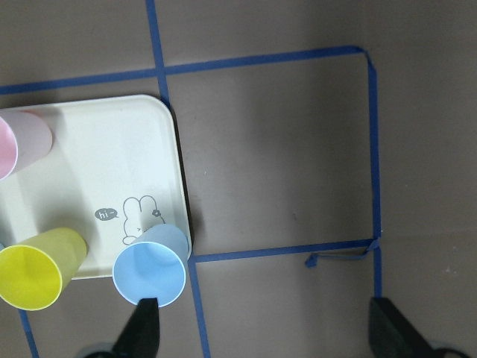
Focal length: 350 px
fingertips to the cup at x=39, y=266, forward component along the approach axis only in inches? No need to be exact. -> 9
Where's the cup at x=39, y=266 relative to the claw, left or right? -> left
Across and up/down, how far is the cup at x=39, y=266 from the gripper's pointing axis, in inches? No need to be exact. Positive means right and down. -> (-10, 3)
